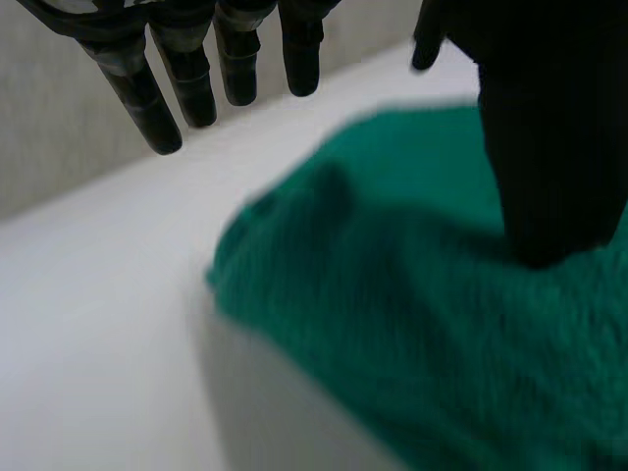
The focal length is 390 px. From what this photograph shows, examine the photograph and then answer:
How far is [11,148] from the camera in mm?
547

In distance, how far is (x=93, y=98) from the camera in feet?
1.859

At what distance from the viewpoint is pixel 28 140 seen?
21.75 inches

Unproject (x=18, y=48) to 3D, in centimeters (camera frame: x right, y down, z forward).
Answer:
(-39.6, -25.4, 51.1)

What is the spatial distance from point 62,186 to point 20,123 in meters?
0.101

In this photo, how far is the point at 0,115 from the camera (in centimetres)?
52.9

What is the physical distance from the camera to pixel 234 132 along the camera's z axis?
0.599 m

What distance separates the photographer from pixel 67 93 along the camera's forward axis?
0.550 metres

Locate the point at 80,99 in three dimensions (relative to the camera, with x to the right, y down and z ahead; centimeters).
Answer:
(-34.3, -20.4, 56.0)

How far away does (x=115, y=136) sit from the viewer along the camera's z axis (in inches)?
23.49

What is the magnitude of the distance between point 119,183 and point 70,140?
0.110 metres

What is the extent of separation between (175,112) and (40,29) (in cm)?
19.3

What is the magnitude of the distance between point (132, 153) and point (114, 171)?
41 mm

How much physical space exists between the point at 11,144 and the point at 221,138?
0.294m

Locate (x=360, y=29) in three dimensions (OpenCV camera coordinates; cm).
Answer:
(8.3, -38.1, 69.7)

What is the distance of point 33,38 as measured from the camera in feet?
1.684

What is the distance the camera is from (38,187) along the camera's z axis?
1.900ft

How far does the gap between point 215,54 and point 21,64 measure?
10.36 inches
